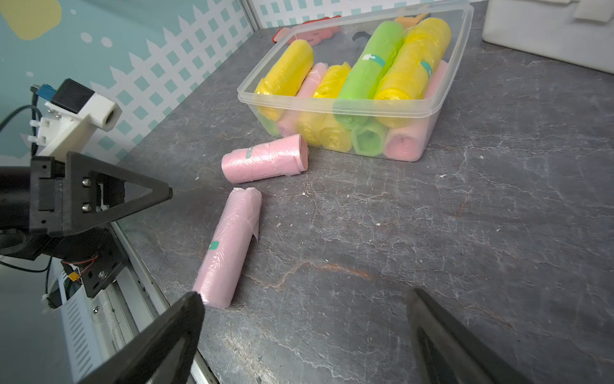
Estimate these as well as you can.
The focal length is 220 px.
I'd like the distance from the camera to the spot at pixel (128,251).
Around 37.9 cm.
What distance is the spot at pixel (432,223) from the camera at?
Around 23.5 cm.
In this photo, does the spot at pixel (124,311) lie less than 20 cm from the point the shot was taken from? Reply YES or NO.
NO.
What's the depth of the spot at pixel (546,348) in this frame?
Around 16.1 cm.
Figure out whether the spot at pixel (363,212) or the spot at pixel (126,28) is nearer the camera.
The spot at pixel (363,212).
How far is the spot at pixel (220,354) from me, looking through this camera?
Around 23.6 cm.
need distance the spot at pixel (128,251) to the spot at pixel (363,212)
Around 40.7 cm.
